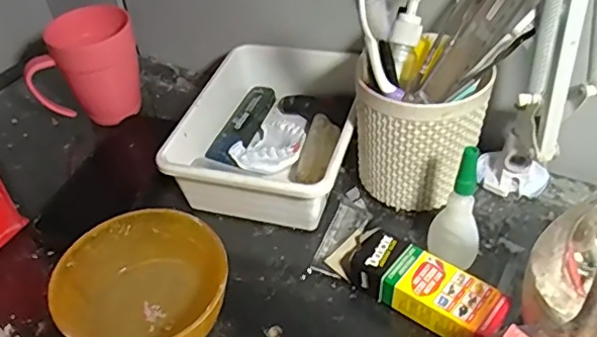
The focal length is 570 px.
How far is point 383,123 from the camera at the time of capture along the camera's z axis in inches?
16.38

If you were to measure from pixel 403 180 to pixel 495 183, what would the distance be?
85mm

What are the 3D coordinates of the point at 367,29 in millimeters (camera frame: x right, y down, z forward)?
(43, -87, 366)

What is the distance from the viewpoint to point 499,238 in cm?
44.6

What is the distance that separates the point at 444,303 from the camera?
37.4cm

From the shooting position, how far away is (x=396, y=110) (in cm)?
40.1

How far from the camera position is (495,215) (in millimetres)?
461

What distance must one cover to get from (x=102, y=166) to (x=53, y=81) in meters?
0.16

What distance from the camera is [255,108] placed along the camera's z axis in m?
0.55

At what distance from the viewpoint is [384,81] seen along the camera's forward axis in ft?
1.30

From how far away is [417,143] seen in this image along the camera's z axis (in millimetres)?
412

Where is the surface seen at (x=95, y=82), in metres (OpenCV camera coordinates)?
(-0.192, -0.081, 0.535)

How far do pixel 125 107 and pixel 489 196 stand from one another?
0.35m

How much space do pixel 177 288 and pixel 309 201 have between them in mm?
116

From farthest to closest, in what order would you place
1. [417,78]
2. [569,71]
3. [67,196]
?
[67,196] → [417,78] → [569,71]

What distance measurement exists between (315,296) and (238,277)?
0.196 feet

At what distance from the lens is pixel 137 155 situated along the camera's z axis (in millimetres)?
527

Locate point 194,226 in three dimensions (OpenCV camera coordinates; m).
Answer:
(-0.072, 0.040, 0.391)

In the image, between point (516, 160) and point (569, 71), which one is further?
point (516, 160)

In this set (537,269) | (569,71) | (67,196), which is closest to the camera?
(537,269)

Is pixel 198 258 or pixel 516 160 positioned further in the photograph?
pixel 516 160

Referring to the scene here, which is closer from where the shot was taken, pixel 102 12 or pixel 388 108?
pixel 388 108

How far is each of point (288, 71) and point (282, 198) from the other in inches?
7.00
